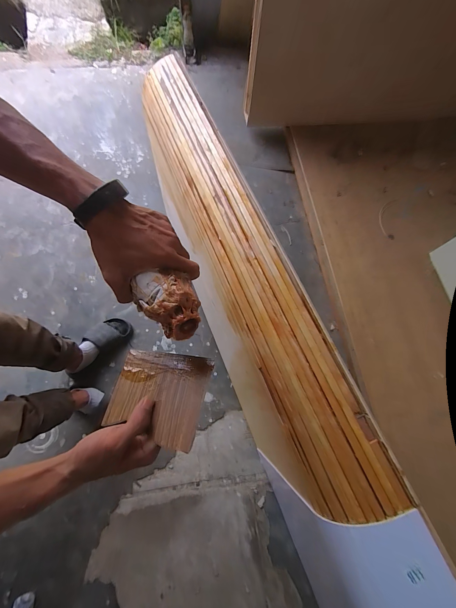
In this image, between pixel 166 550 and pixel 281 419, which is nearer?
pixel 281 419

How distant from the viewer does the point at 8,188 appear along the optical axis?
119.1 cm

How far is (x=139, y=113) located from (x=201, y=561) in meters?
2.064

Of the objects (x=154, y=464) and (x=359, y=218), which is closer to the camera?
(x=154, y=464)

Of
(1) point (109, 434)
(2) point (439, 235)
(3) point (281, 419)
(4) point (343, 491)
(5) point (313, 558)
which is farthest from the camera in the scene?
(2) point (439, 235)

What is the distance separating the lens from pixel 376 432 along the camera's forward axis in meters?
0.367

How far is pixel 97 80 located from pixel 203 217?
170.1 cm

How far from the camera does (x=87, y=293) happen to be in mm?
1067

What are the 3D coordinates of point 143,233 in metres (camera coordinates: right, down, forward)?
(-0.099, -0.082, 0.290)

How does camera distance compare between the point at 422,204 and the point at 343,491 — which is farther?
the point at 422,204

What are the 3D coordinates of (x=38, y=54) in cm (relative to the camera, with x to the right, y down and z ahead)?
(-122.1, -160.9, 160.0)

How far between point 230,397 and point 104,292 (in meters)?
0.690

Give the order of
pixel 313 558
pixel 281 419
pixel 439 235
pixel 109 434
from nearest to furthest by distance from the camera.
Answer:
pixel 109 434 < pixel 281 419 < pixel 313 558 < pixel 439 235

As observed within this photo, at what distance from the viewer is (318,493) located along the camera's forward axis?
0.394 metres

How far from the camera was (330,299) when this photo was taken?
1.058 m

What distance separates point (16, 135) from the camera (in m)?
0.244

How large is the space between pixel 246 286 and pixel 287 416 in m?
0.239

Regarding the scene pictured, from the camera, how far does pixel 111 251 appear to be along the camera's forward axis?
11.06 inches

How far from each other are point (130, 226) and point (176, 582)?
41.97 inches

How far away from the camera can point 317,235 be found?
1.170 metres

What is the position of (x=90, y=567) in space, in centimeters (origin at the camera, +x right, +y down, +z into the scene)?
(-44.1, 84.0, 79.2)

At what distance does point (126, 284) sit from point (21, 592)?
1123mm

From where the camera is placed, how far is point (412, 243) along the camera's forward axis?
1121mm
